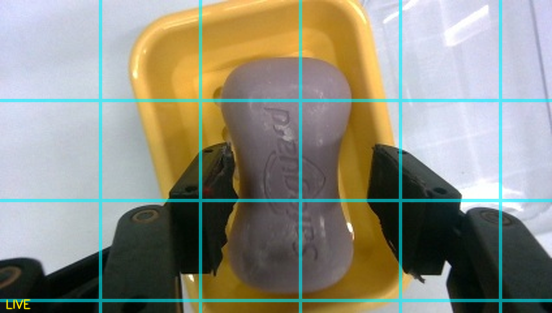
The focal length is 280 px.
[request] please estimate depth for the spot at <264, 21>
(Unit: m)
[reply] 0.111 meters
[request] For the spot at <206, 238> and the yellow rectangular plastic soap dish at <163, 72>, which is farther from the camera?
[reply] The yellow rectangular plastic soap dish at <163, 72>
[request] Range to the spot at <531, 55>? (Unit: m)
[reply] 0.142 meters
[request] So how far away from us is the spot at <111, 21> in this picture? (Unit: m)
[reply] 0.134 meters
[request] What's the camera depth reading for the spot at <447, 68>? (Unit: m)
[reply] 0.141 meters
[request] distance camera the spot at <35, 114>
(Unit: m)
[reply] 0.137 meters
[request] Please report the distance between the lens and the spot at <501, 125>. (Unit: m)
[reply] 0.144 meters
